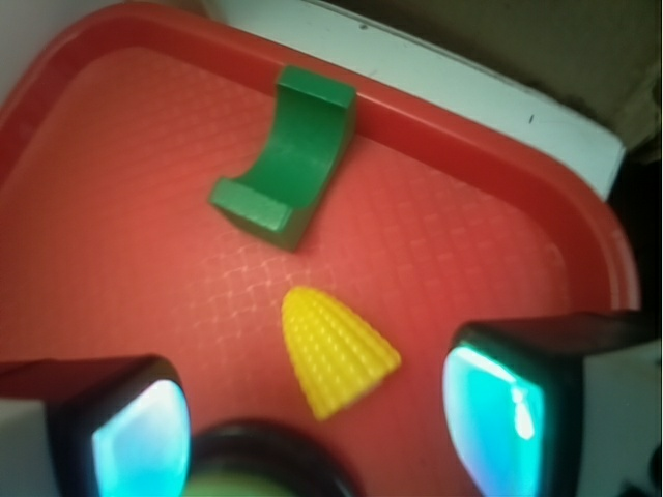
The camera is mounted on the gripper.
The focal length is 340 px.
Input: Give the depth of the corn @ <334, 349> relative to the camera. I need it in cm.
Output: 10 cm
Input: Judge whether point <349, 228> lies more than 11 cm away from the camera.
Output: yes
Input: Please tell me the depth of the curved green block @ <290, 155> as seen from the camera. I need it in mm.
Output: 137 mm
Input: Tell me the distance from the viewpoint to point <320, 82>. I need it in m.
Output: 0.12 m
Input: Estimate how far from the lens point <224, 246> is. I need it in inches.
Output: 6 in
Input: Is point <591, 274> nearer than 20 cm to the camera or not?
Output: yes
